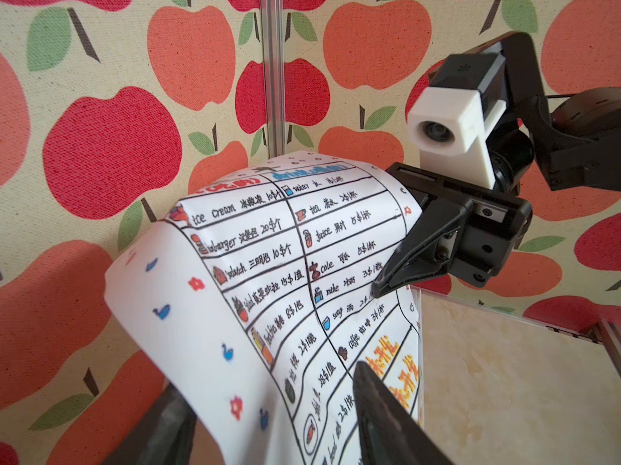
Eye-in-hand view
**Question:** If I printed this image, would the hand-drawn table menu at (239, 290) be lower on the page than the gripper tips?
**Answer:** no

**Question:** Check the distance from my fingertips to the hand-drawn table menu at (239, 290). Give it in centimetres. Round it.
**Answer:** roughly 4 centimeters

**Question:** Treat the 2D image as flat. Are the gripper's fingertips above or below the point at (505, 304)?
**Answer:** below

